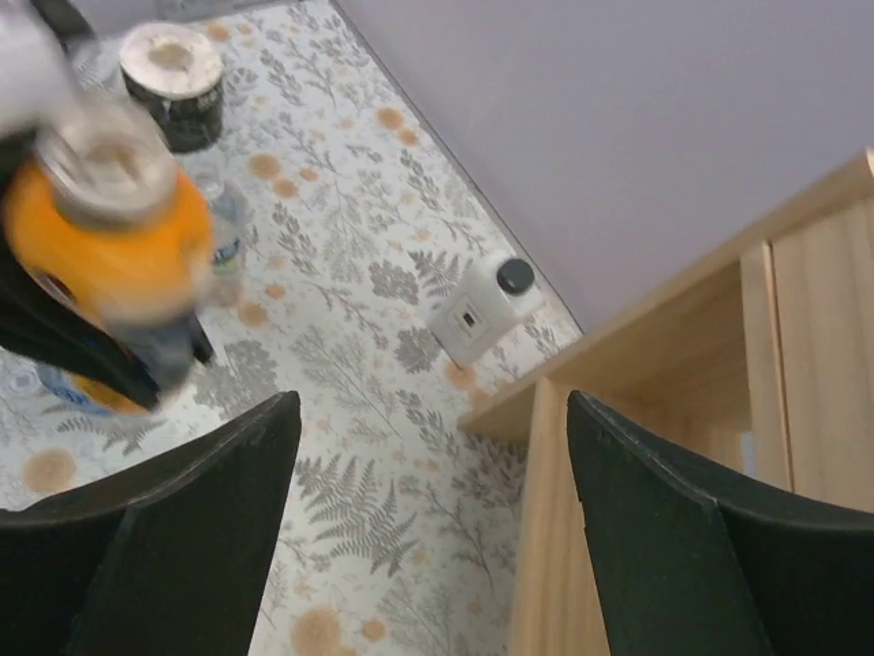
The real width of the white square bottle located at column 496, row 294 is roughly 73 mm.
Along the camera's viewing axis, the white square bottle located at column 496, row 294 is 521 mm out.
